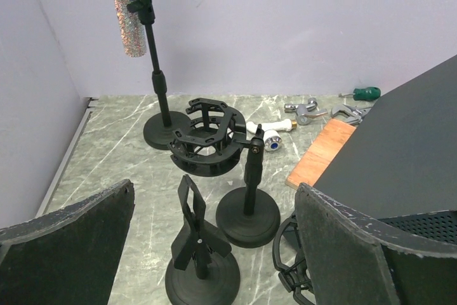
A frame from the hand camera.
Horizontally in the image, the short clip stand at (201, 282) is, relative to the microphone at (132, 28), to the right.
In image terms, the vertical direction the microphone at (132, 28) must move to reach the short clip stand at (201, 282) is down.
